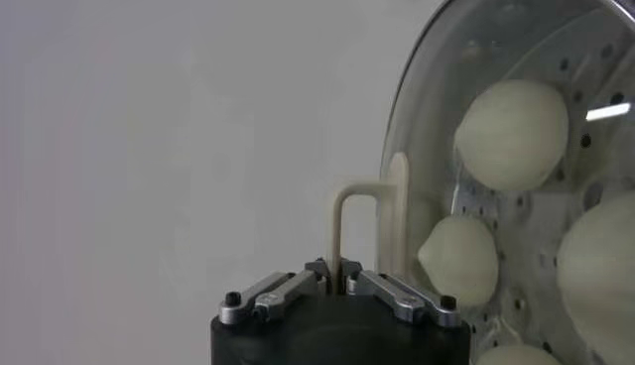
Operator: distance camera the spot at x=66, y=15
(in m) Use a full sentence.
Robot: The spot at x=66, y=15 lies at roughly 0.522 meters from the camera.
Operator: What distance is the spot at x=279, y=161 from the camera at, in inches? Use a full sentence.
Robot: The estimated depth of the spot at x=279, y=161 from the camera is 20.5 inches.
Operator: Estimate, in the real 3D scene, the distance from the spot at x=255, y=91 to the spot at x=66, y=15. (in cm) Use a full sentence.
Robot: The spot at x=255, y=91 and the spot at x=66, y=15 sit about 32.7 centimeters from each other.
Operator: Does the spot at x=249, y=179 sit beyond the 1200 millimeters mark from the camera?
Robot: no
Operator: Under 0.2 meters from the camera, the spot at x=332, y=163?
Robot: no
